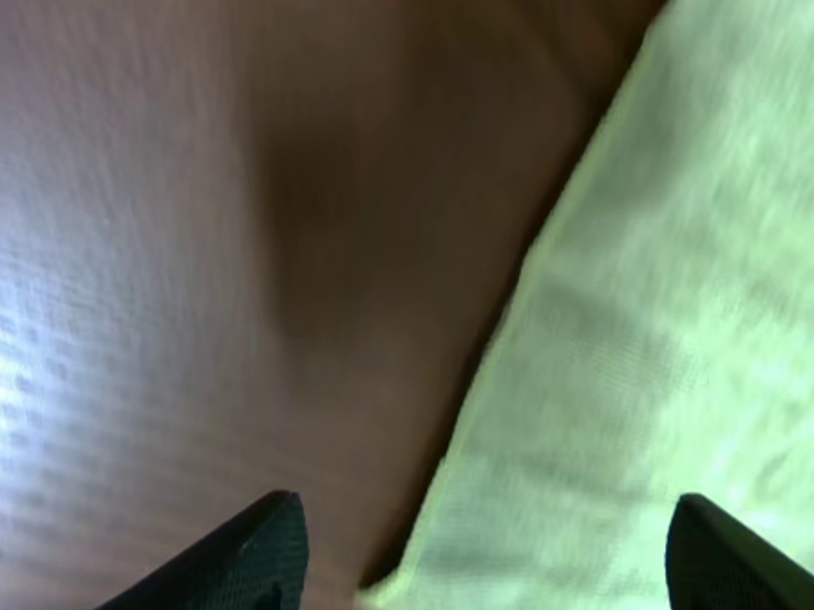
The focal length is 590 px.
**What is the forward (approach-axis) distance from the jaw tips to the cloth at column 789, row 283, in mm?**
around 141 millimeters

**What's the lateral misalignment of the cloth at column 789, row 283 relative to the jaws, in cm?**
12.1 centimeters to the right

